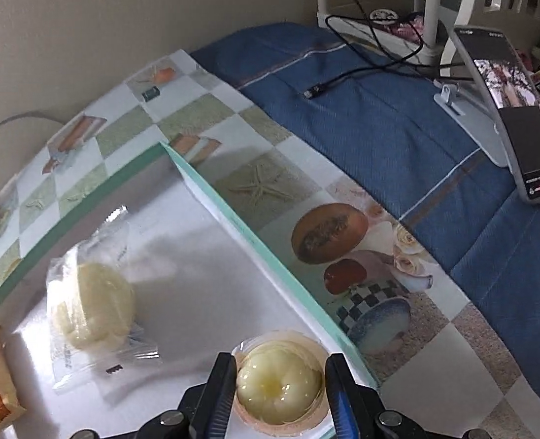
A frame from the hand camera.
Looking through the camera, the jelly cup at column 282, row 390 is about 0.088 m away.
Measured in 3D, the distance from pixel column 225, row 135 to the jelly cup at column 282, row 390 is 0.227 m.
As the crow flies, pixel column 199, row 303 to pixel column 315, row 193 is 0.109 m.
